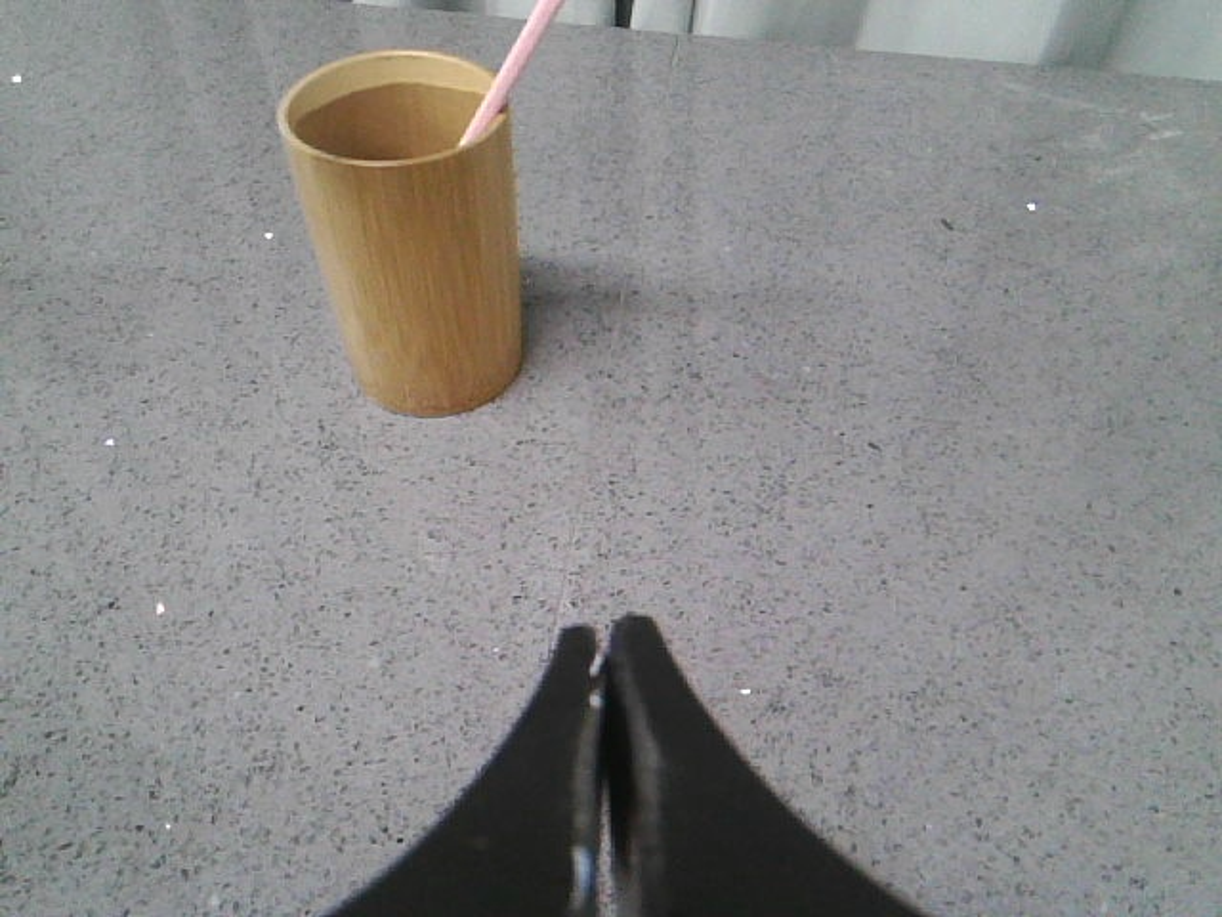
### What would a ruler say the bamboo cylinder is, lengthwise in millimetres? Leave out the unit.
146

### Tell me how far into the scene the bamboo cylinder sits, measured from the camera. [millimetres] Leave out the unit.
331

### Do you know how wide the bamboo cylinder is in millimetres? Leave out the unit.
78

